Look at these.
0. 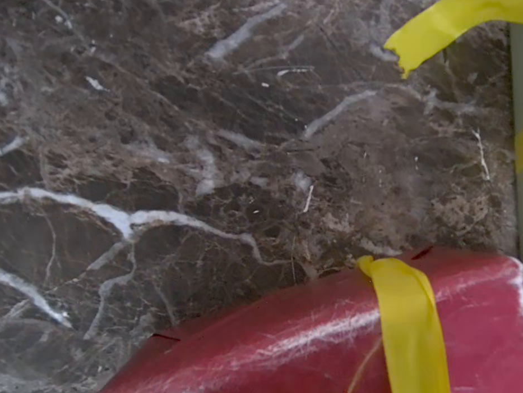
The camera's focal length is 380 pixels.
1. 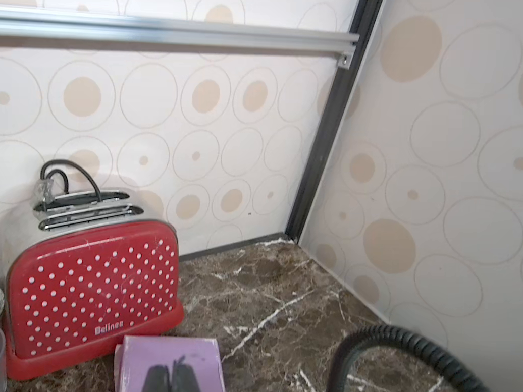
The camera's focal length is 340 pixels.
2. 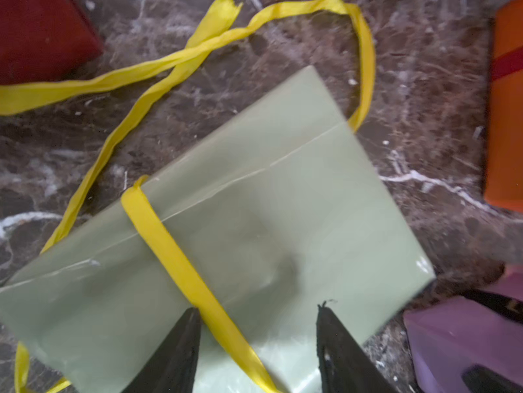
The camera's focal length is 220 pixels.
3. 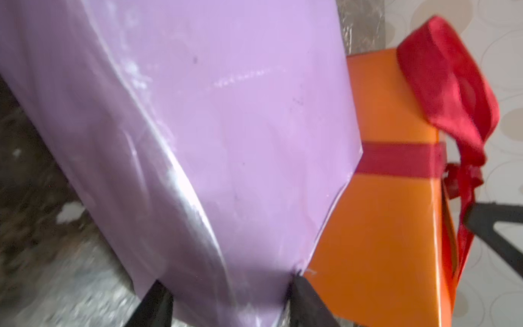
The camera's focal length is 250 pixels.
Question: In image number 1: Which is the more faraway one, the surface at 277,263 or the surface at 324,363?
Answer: the surface at 277,263

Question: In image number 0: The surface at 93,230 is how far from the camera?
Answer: 7.2 inches

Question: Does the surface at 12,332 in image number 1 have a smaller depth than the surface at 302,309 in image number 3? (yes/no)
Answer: no

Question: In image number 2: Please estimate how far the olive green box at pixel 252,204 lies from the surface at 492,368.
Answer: 6.7 inches

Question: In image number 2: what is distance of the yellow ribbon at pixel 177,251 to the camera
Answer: 3.7 inches

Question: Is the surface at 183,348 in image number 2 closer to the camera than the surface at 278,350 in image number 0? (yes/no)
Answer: yes

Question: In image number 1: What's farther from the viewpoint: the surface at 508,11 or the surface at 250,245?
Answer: the surface at 250,245

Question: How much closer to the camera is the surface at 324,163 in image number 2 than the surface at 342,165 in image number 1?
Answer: 28.7 inches

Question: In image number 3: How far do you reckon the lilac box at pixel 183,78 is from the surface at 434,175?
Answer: 6.5 inches

